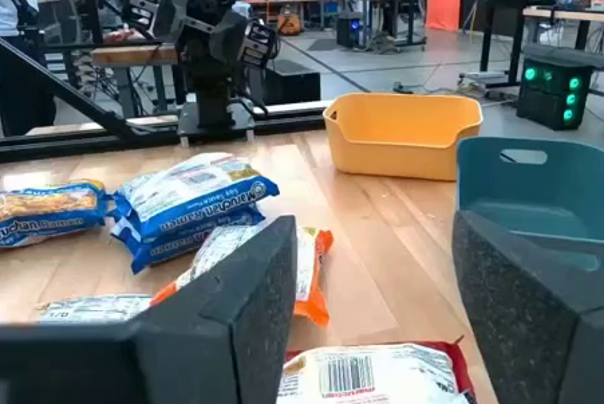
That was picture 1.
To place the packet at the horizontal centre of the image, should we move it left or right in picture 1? right
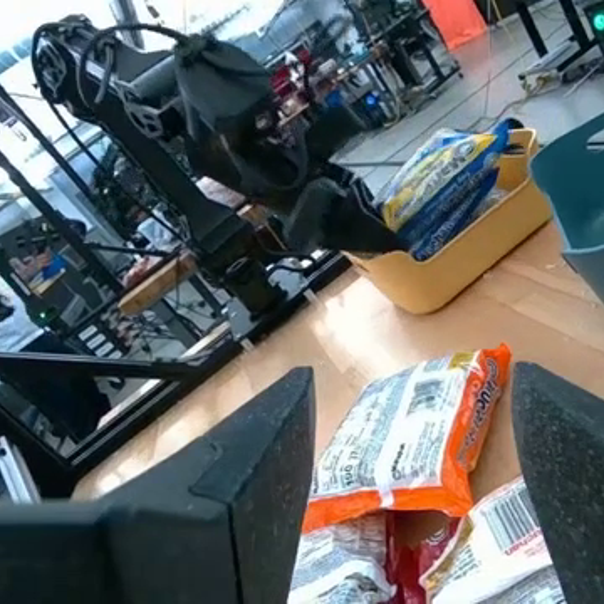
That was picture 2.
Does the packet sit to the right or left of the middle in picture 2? right
